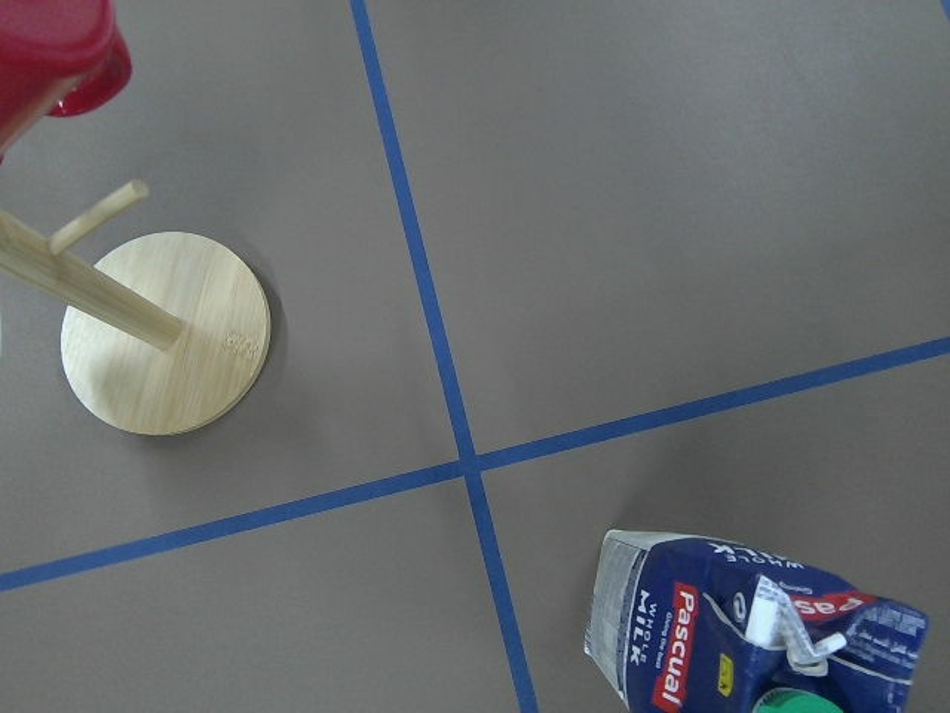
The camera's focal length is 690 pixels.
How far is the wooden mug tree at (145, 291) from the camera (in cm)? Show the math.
True size ≈ 11.5 cm
Edges: (60, 343), (222, 246)
Size in pixels = √((222 - 60)² + (343 - 246)²) = 189 px
Depth = focal length · true size / size in pixels = 690 · 11.5 / 189 = 42.0 cm
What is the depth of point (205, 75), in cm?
47.2
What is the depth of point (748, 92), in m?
0.46
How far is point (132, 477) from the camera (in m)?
0.42
